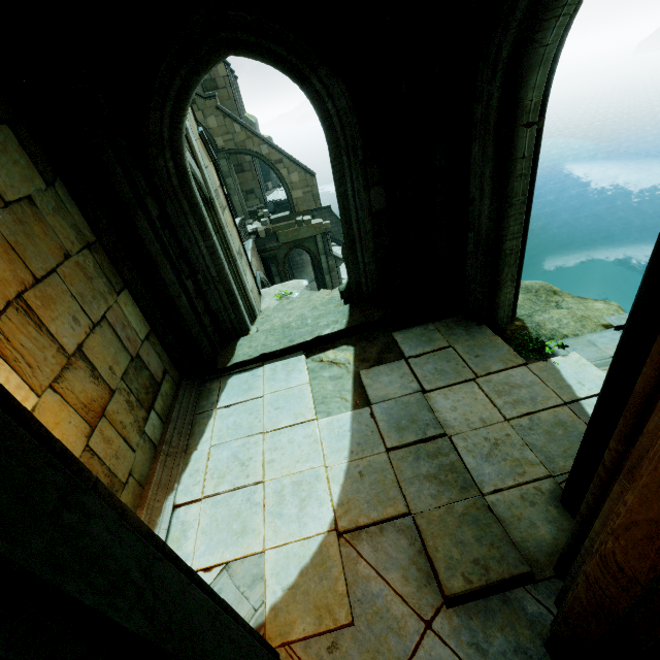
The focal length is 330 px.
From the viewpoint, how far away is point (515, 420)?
13.8 ft

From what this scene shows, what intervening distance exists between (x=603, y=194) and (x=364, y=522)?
3428 inches

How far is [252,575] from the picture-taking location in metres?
3.35

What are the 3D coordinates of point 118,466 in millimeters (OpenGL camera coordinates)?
(-2430, -1566, -3783)

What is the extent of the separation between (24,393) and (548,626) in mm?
4780

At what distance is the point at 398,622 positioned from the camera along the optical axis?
2844 mm

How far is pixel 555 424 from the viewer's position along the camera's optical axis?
4059 millimetres

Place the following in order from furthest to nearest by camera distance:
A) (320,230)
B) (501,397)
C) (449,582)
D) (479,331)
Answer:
(320,230) > (479,331) > (501,397) > (449,582)

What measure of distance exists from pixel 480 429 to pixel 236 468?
3.20 metres

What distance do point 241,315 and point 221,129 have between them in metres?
19.3

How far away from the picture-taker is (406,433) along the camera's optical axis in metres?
4.30

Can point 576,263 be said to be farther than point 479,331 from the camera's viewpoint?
Yes

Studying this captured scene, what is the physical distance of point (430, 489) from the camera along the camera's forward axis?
12.2 feet

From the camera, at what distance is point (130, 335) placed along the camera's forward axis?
472 centimetres

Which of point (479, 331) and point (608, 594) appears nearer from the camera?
point (608, 594)

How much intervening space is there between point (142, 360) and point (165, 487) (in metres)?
1.81

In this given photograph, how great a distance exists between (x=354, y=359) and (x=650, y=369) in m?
4.47

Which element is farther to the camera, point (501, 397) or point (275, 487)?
point (501, 397)

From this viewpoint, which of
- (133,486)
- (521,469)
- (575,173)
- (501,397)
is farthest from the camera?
(575,173)

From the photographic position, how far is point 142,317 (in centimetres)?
520

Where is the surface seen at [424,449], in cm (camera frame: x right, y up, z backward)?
(118, -149, -412)

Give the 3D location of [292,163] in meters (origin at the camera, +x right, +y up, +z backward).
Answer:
(-2.58, 11.39, -22.58)

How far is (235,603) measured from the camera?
3.18m
